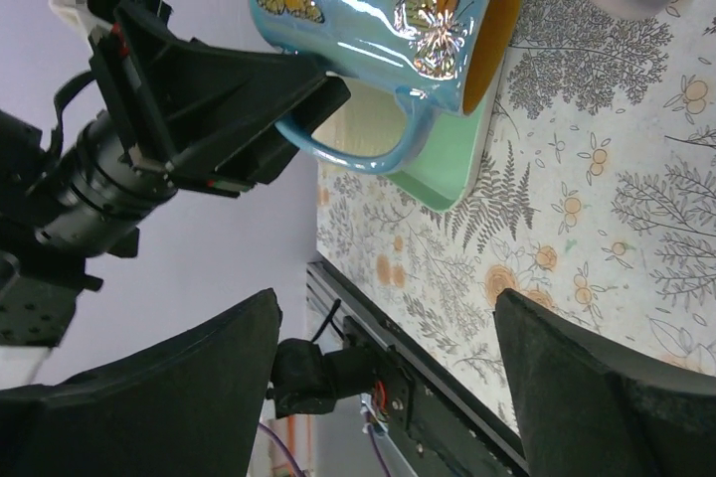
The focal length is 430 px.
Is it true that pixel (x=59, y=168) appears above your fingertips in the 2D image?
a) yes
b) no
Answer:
a)
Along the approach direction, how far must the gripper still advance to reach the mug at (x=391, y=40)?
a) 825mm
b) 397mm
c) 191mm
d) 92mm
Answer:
d)
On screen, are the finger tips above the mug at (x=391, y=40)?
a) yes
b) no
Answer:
b)
